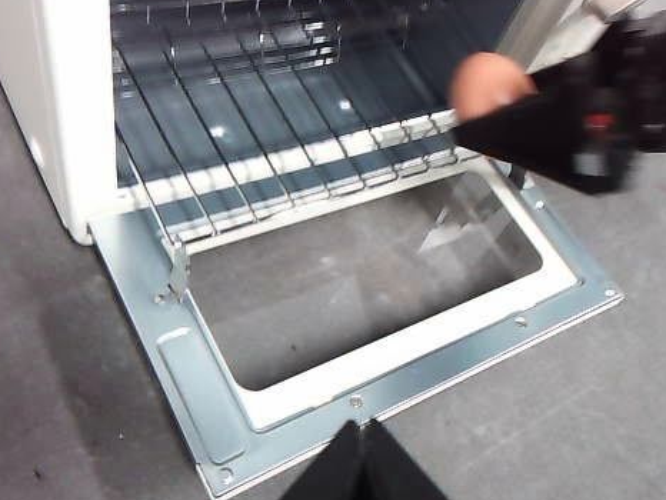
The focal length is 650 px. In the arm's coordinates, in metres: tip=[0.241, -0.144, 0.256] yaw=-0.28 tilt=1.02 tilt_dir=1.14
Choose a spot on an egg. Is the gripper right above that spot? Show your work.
Egg: at (489, 80)
Going straight down, the gripper lands: below the image
Gap right in the image ≈ 0.087 m
Gap up in the image ≈ 0.238 m
Image right, in the arm's axes = (cos(yaw), sin(yaw)) = (cos(-0.28), sin(-0.28)) = (0.961, -0.276)
Image up, in the arm's axes = (-sin(yaw), cos(yaw)) = (0.276, 0.961)
Move = gap right * image right + gap up * image up = 0.087 * (0.961, -0.276) + 0.238 * (0.276, 0.961) = (0.149, 0.205) m
Goal = tip + move = (0.241, -0.144) + (0.149, 0.205) = (0.390, 0.061) m
Distance to move = sqrt(0.149^2 + 0.205^2) = 0.253 m
Lined up (within 0.02 m)? 0.253 >= 0.02, so no
